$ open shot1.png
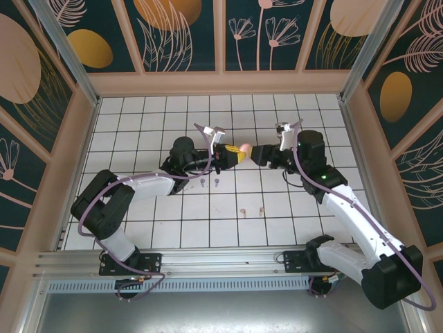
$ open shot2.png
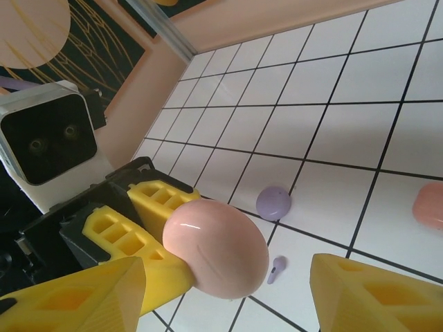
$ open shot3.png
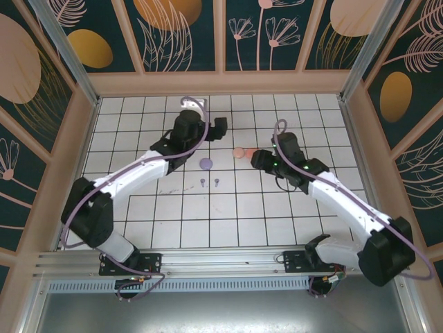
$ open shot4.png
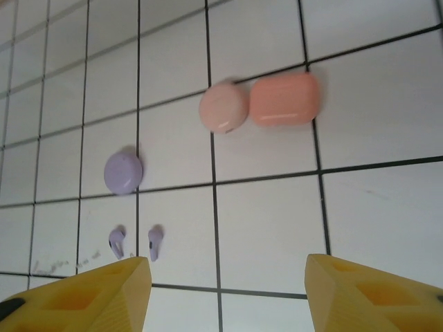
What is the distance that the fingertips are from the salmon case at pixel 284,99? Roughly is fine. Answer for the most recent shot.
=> 17 cm
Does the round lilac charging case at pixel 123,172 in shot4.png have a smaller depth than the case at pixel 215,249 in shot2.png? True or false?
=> false
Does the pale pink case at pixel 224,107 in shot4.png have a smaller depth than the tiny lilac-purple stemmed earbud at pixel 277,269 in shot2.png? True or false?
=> true
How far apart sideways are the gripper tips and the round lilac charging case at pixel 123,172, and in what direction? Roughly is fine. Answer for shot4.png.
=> left by 11 cm
